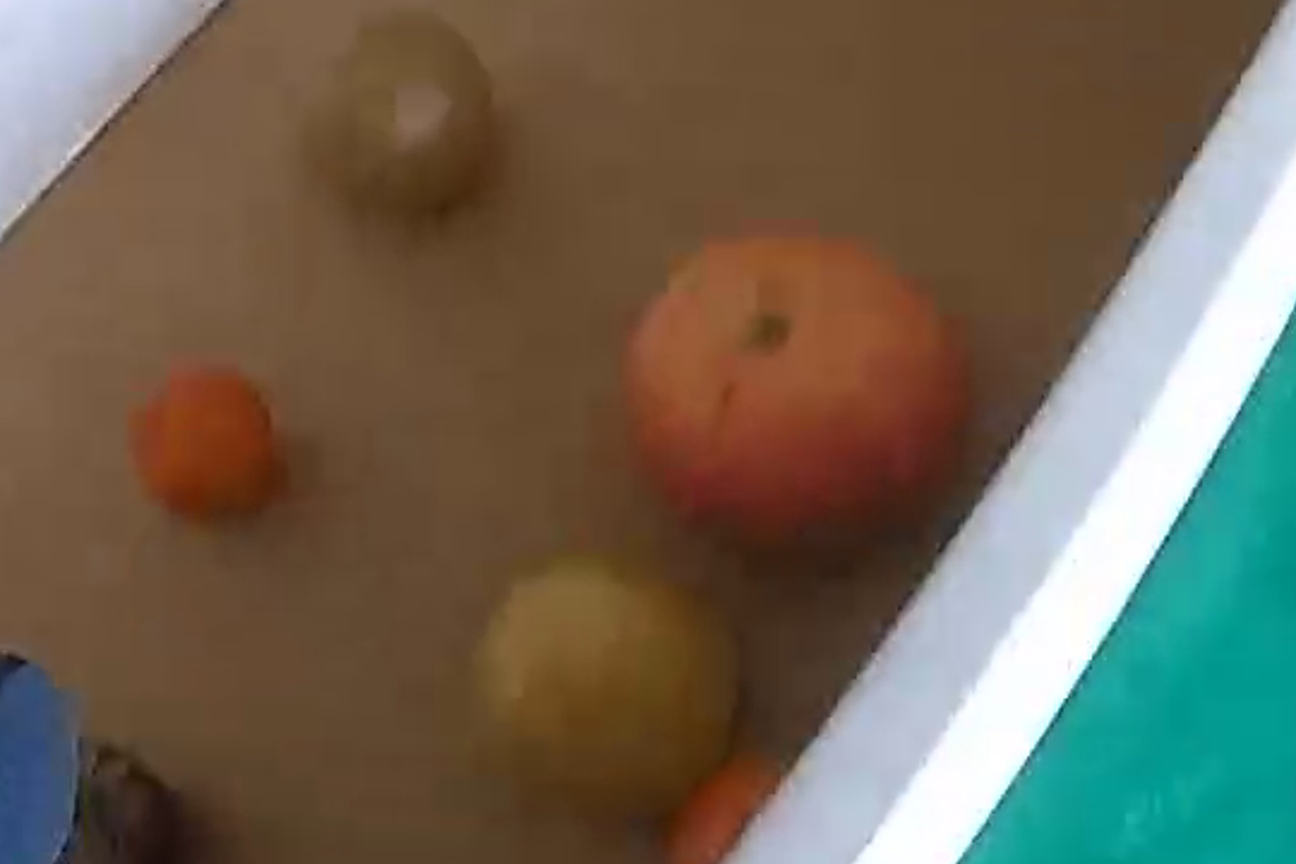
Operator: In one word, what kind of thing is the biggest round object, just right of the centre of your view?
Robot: Fruit
Operator: Before I do anything, I need to know how wide the large orange fruit seen at column 793, row 378 is.
Robot: 6.7 centimetres
Operator: Can you estimate how wide the item seen at column 404, row 114 actually is?
Robot: 4.9 centimetres
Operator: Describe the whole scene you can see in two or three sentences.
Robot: Several round fruits are spread over a flat brown surface, including a large orange-red one, a smaller orange one, a yellowish one and a brownish one, with another orange one partly hidden at the bottom. A pale border crosses the right side with a teal area beyond it, and another pale edge shows at the top left. At the bottom left, a blue rounded shape sits beside a dark object, and the picture is rather blurry.
Operator: In three-dimensional space, how far apart are the item seen at column 404, row 114 and the yellow fruit seen at column 608, row 682?
Robot: 15.8 centimetres
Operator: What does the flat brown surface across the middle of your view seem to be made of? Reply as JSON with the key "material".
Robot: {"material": "cardboard"}
